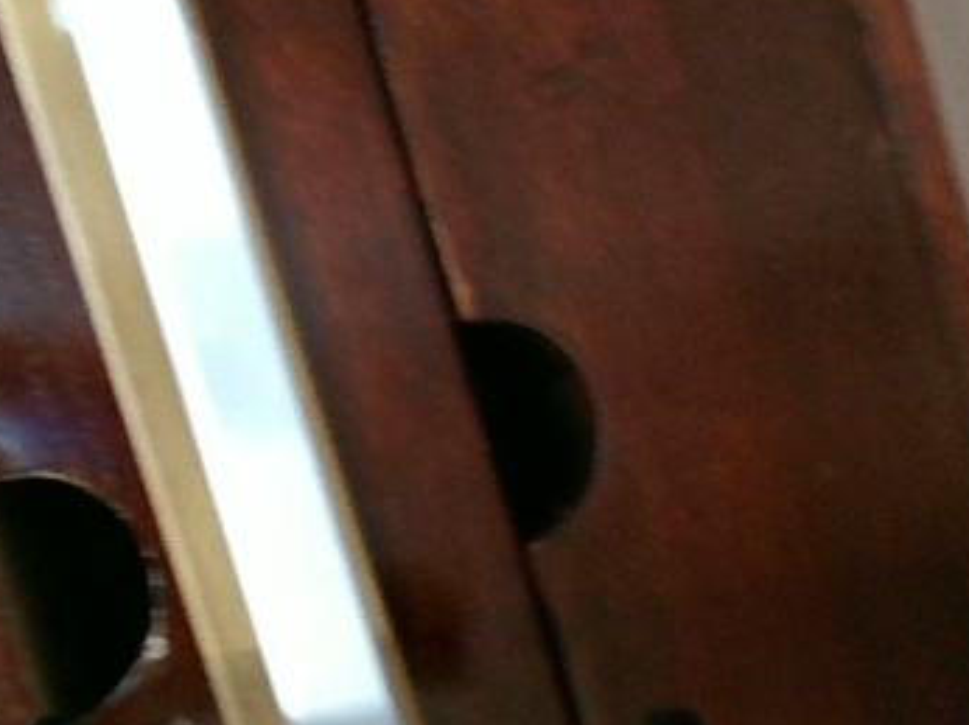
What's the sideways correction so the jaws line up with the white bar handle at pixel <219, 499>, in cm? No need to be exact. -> 2 cm left, roughly.
